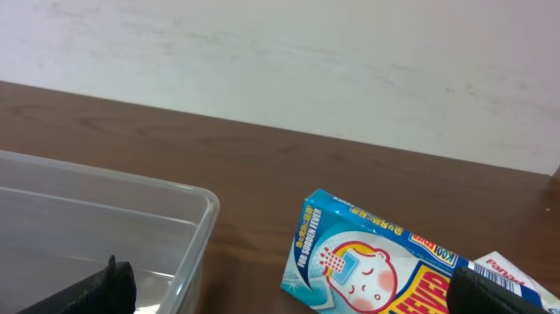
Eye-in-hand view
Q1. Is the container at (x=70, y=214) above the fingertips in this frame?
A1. Yes.

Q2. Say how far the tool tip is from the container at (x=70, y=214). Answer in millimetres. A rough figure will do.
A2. 246 mm.

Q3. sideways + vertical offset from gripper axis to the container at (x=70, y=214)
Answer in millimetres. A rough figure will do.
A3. Left: 183 mm and down: 67 mm.

